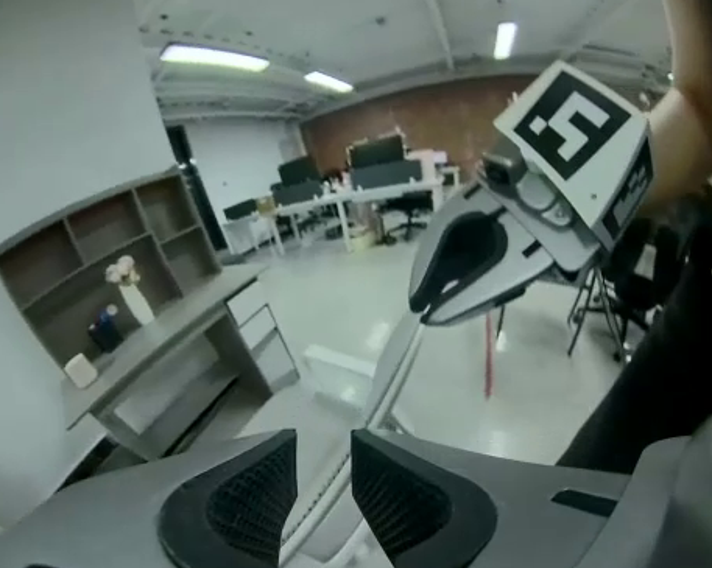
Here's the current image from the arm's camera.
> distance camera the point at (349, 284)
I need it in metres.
2.308m
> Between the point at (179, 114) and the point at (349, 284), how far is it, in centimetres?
373.1cm
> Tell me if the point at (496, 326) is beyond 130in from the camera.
no
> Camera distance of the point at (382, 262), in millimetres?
2668mm
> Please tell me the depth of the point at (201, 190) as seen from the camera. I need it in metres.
3.369m
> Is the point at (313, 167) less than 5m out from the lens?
yes
